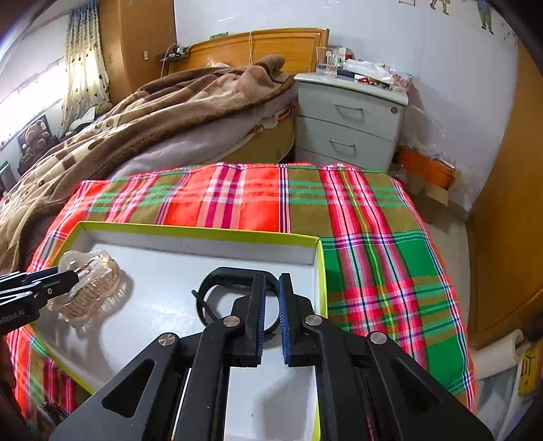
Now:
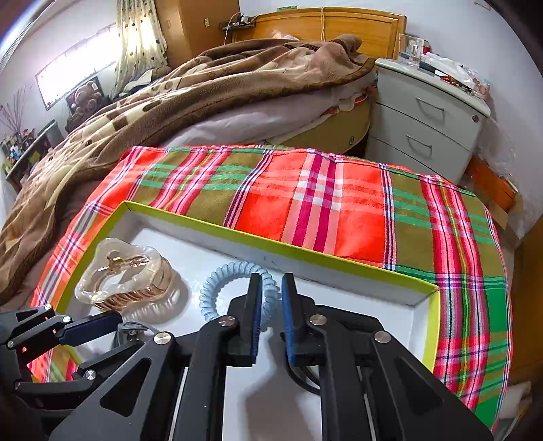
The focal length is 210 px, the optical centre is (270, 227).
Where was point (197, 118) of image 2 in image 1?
[134, 152]
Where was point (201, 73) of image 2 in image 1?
[138, 108]
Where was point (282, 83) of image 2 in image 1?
[206, 111]
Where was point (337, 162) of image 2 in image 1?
[242, 169]
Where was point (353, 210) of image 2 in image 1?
[251, 201]
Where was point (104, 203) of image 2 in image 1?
[62, 230]
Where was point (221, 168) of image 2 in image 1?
[151, 189]
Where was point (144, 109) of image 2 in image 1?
[89, 148]
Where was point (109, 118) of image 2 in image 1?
[58, 158]
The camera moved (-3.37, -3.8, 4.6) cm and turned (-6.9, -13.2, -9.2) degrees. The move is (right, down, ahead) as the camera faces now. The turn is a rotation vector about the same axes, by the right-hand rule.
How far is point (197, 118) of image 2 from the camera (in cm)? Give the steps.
Match in image 1: (134, 152)
Lens distortion: too large to triangulate
Depth by eye ~ 37.6 cm
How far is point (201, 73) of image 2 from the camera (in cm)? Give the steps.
Match in image 1: (138, 108)
Lens distortion: too large to triangulate
Depth by eye ~ 69.6 cm
